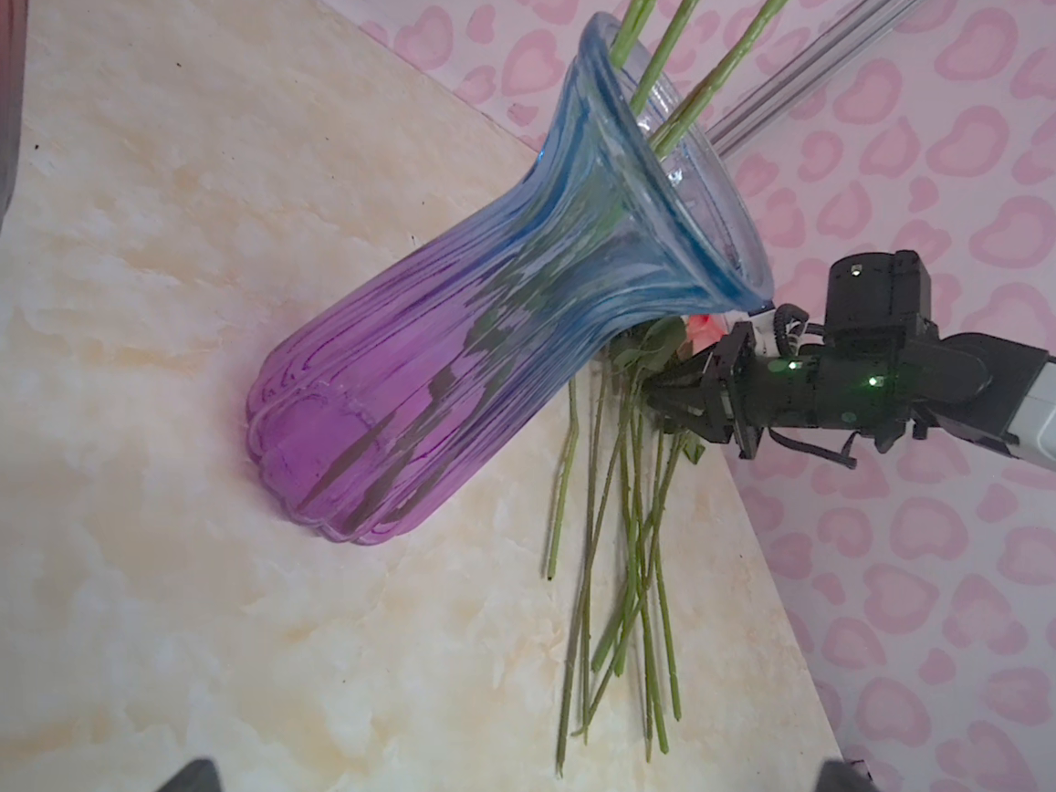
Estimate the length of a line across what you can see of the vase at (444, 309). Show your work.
True size ≈ 22.5 cm
Edges: (247, 435), (706, 143)
Apparent size = √((706 − 247)² + (435 − 143)²) = 544 px
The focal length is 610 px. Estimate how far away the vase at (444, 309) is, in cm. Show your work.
Distance from the camera = focal length × true size / apparent size = 610 × 22.5 / 544 = 25.2 cm
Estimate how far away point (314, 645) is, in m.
0.28
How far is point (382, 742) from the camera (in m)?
0.28
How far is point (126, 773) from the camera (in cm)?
21.0
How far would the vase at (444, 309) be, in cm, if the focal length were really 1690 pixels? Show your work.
Distance from the camera = focal length × true size / apparent size = 1690 × 22.5 / 544 = 69.9 cm
